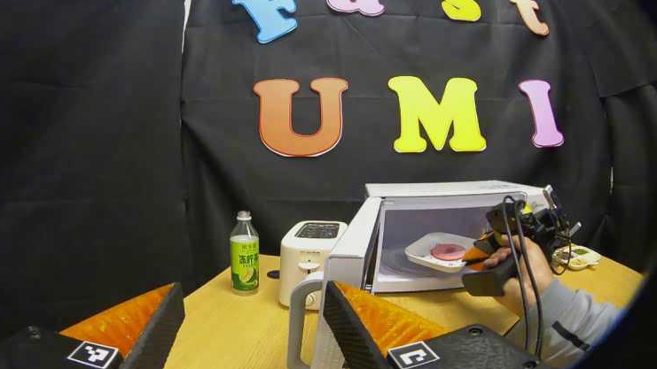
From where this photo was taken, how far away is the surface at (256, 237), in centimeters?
54.0cm
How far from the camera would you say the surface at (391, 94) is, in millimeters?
937mm
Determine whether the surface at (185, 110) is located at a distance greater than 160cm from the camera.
no
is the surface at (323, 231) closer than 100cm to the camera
yes
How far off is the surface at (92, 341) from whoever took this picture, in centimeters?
5.9cm
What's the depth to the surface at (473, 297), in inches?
21.2in
